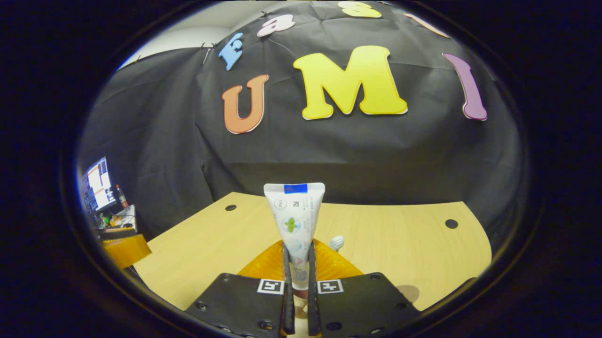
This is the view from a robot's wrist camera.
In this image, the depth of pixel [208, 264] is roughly 25.0 cm.
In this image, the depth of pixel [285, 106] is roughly 48.4 cm.
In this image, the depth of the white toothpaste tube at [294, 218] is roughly 10.9 cm.
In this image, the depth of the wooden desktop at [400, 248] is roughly 26.6 cm.
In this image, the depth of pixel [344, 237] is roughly 35.3 cm.
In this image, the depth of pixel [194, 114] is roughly 63.8 cm.
